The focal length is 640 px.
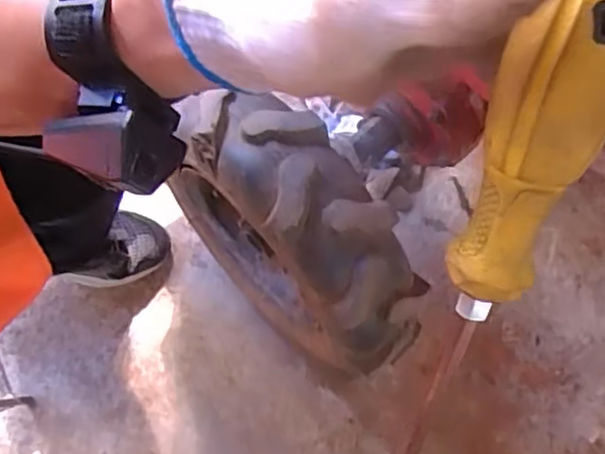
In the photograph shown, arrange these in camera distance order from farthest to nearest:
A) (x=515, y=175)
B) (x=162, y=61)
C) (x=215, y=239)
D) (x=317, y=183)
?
1. (x=215, y=239)
2. (x=317, y=183)
3. (x=162, y=61)
4. (x=515, y=175)

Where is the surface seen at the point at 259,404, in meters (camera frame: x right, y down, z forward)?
(-0.058, 0.238, 0.861)

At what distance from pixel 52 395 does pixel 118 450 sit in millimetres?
115

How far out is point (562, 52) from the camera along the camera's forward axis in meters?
0.172

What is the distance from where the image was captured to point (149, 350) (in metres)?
0.872

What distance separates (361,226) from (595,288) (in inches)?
20.93

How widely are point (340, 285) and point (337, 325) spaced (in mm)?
41

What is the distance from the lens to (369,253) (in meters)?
0.572

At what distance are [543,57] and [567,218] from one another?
866 mm

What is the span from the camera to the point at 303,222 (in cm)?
55.3

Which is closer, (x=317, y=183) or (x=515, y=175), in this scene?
(x=515, y=175)

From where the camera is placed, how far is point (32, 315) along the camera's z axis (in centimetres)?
86.7

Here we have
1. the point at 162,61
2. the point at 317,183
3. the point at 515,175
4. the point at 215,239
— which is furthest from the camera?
the point at 215,239

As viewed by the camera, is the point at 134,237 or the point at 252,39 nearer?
the point at 252,39

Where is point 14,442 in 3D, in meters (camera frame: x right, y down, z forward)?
(-0.378, 0.284, 0.843)

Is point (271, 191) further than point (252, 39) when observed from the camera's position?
Yes

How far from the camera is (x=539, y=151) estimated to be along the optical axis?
0.183 m

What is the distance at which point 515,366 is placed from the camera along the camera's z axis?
2.987 feet

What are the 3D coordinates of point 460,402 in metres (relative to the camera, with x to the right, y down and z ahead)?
(0.223, 0.248, 0.907)

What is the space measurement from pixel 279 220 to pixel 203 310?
0.386 meters

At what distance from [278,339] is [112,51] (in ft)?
2.165

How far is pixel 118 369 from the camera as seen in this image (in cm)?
86.7

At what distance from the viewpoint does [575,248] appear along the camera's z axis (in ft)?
3.072
